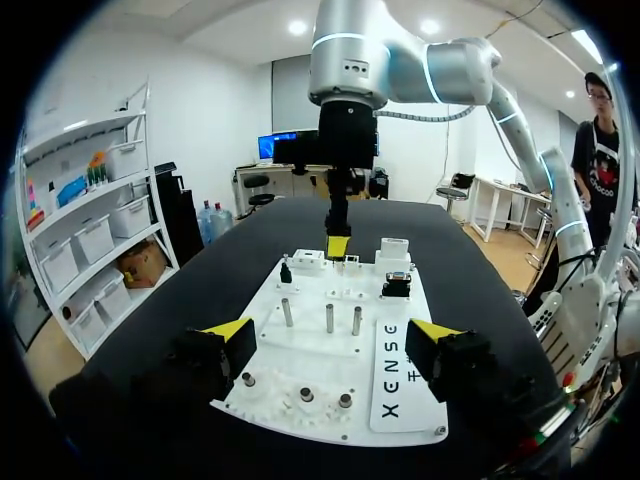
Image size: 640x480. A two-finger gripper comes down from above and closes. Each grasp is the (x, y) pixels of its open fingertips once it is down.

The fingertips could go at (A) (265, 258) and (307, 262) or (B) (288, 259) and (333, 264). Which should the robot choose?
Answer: B

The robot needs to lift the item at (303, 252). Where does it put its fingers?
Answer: [[290, 259], [331, 265]]

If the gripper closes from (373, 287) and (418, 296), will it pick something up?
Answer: Yes

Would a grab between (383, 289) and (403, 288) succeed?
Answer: No

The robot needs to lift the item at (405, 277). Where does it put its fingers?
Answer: [[367, 292], [422, 291]]

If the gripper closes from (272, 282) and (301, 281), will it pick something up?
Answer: Yes

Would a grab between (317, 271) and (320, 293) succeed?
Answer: No

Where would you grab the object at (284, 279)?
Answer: [[273, 282], [300, 281]]

